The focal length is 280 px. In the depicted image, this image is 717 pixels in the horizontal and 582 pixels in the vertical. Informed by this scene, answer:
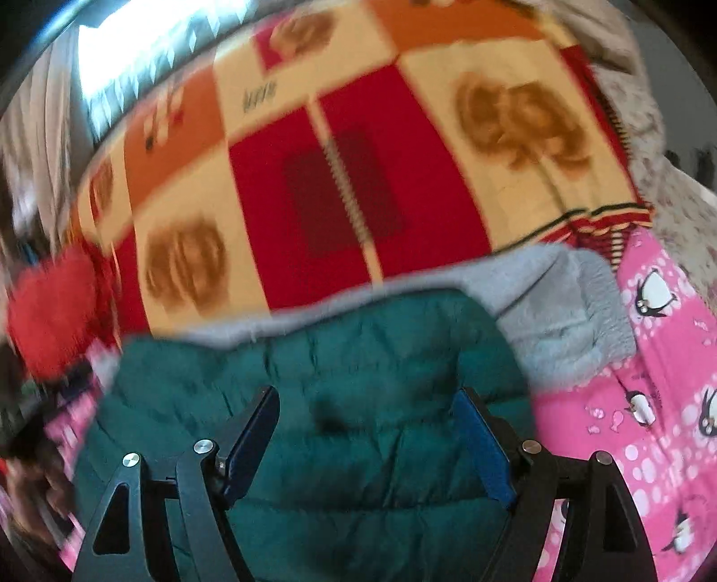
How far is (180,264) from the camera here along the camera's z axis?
1.168ft

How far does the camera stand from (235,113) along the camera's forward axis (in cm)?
28.9

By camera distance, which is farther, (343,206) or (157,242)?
(157,242)

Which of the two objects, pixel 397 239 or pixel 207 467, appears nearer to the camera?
pixel 207 467

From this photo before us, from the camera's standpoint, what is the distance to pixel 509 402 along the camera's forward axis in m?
0.144

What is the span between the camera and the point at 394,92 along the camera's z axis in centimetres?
25.4

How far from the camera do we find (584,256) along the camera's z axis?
20.2 cm

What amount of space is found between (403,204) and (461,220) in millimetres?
67

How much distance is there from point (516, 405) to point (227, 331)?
34.2cm

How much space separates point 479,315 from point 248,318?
11.19 inches

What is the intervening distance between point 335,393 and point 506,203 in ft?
0.874

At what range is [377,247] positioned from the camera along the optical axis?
0.303 meters

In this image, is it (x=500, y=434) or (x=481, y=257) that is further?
(x=481, y=257)

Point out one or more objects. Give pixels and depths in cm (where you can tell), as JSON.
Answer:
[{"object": "grey sweatpants", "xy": [560, 322], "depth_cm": 21.3}, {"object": "pink penguin sheet", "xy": [650, 403]}]

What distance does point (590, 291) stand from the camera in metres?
0.194

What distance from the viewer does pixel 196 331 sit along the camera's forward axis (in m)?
0.367

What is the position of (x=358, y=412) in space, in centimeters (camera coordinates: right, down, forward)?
(-0.1, 6.1, 16.9)

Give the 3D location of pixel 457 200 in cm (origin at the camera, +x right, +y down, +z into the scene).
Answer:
(10.7, -12.9, 27.3)
